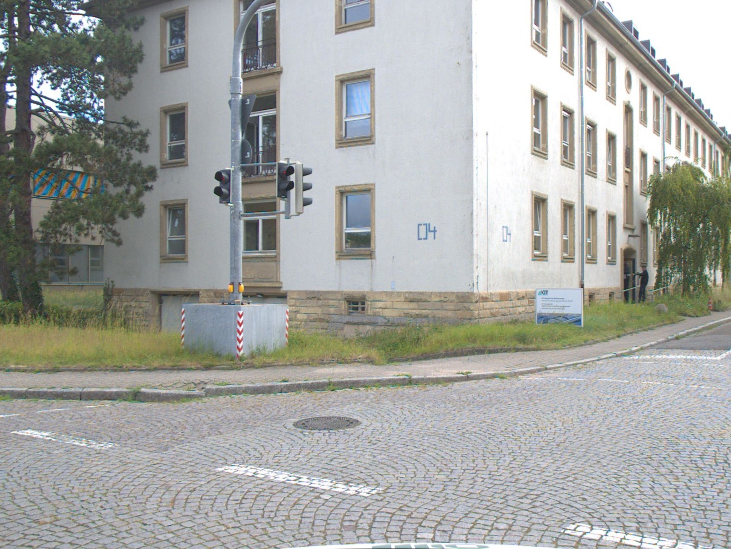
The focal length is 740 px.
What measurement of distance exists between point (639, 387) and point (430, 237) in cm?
1198

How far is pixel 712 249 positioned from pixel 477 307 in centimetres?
1906

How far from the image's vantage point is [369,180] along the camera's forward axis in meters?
23.3

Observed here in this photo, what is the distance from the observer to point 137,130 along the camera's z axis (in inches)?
1056

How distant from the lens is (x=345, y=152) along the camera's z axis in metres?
23.8

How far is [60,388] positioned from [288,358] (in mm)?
3795

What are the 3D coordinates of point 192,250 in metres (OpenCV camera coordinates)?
(-6.47, -0.84, 27.79)

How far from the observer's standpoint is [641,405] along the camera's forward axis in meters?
8.87

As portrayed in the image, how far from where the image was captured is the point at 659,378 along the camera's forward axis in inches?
457

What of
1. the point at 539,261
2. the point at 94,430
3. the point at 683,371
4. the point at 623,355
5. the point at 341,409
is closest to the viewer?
the point at 94,430

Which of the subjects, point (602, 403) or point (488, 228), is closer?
point (602, 403)

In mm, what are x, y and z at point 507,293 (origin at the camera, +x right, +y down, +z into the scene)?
(4464, 579, 23107)

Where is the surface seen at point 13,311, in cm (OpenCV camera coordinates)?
(-1290, 129, 2754)

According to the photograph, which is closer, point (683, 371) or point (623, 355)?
point (683, 371)

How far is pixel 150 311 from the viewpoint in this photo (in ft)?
95.6

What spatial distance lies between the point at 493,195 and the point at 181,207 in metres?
12.4

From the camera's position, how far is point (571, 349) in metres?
16.7

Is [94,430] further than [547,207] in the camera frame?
No

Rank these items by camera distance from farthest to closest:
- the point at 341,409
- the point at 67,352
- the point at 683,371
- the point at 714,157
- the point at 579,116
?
the point at 714,157 → the point at 579,116 → the point at 67,352 → the point at 683,371 → the point at 341,409

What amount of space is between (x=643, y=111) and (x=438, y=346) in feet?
84.4

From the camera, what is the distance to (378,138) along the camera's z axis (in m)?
23.1

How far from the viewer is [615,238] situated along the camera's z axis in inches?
1316

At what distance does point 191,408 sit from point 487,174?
573 inches
